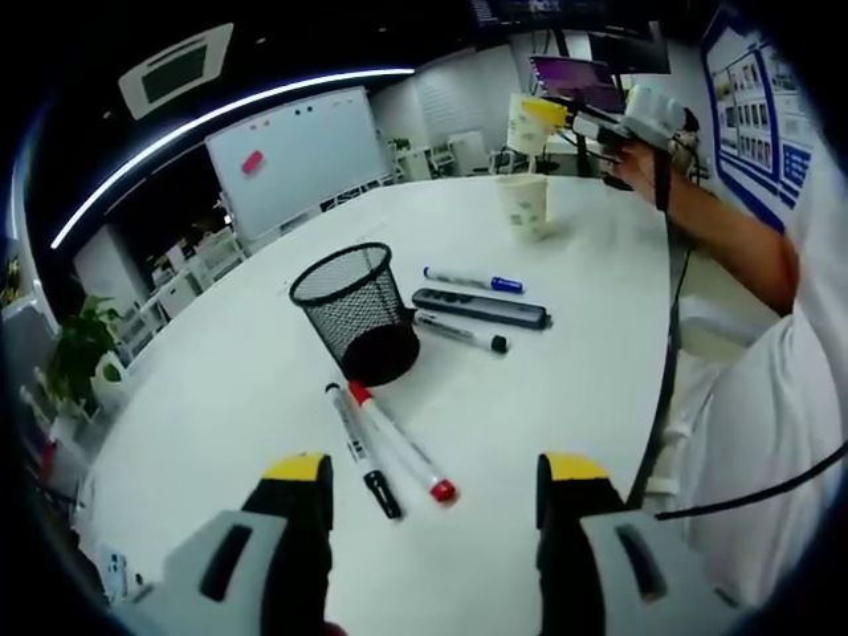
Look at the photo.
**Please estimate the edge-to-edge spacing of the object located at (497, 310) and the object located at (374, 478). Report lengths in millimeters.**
123 millimeters

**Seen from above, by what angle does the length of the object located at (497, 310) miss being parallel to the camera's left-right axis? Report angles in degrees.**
33 deg

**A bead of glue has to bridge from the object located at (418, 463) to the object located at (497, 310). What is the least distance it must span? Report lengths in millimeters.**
114 millimeters

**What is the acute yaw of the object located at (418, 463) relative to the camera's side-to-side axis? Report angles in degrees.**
53 deg

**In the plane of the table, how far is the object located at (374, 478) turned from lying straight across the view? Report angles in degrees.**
60 deg

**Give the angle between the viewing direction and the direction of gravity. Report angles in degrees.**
55 deg

